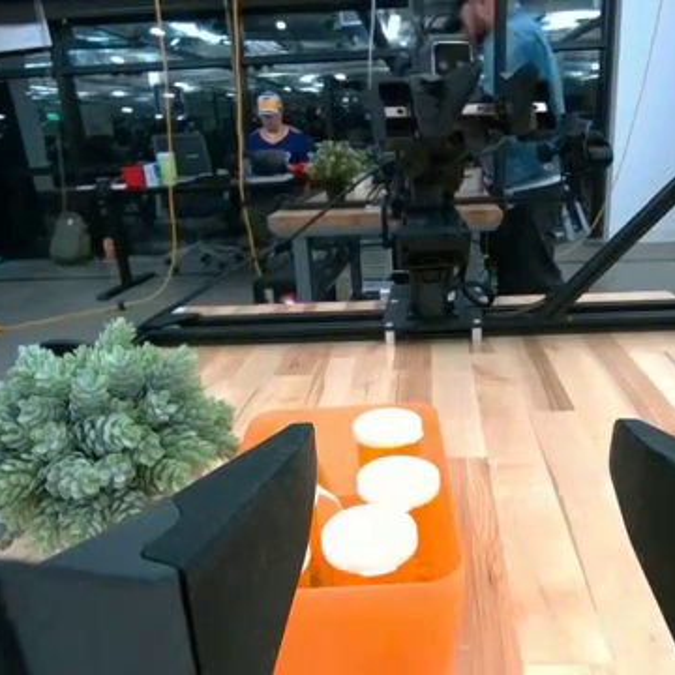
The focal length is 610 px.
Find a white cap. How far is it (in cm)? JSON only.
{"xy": [368, 535], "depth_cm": 29.1}
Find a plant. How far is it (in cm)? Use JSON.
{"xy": [90, 434], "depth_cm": 30.9}
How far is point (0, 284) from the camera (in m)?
4.48
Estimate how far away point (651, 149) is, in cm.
382.0
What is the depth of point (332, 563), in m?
0.27
